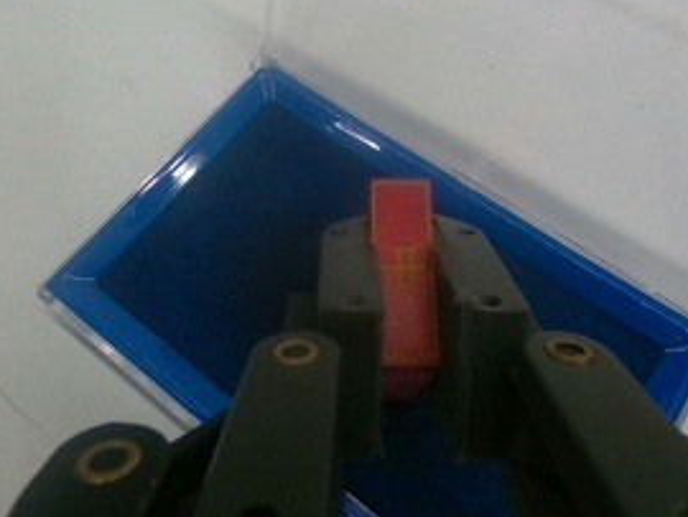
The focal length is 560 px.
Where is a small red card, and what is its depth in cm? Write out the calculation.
Pixel: (401, 268)
Opposite edges: (400, 178), (409, 392)
Apparent span = sqrt((409 - 400)**2 + (392 - 178)**2) = 214 px
Physical span ~ 3.9 cm
Distance from the camera = focal length * physical span / apparent span = 560 * 3.9 / 214 = 10.2 cm
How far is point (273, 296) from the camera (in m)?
0.13
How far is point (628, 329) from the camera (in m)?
0.13
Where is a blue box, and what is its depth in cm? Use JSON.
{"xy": [194, 235], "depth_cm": 13.7}
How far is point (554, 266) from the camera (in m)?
0.13
